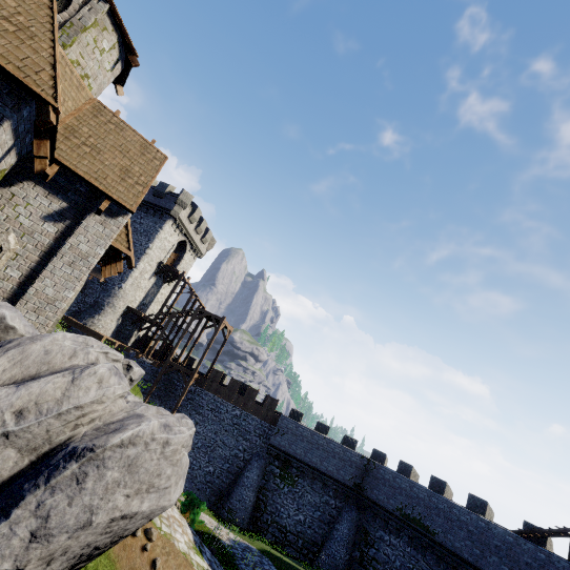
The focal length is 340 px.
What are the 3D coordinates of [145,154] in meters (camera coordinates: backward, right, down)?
(-11.80, -5.09, -4.79)

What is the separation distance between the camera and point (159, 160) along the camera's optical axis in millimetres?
12240

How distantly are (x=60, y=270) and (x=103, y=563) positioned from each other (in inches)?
299

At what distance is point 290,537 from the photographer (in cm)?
2802

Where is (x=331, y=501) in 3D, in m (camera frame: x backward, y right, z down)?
(-28.76, 3.73, 17.57)

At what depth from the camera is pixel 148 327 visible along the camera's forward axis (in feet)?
119

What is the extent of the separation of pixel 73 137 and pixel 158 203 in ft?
92.2

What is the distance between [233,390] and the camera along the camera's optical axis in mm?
32372

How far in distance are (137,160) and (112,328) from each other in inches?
1025

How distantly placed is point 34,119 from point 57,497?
7.89 meters

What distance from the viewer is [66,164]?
8.95 metres

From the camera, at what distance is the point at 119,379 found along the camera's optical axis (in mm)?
5954

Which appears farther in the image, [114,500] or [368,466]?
[368,466]

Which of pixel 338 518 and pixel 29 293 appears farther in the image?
pixel 338 518

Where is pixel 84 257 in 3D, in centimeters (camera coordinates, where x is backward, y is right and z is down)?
(-955, -586, -84)

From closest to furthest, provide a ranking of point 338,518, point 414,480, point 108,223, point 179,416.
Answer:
1. point 179,416
2. point 108,223
3. point 338,518
4. point 414,480

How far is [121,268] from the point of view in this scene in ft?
37.4

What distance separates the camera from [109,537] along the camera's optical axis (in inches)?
231

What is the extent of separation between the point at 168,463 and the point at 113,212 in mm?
7371

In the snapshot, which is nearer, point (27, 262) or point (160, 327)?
point (27, 262)

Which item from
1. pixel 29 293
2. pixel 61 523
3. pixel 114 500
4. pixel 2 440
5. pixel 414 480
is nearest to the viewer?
pixel 2 440

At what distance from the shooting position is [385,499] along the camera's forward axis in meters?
26.8

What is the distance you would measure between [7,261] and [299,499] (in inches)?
1124
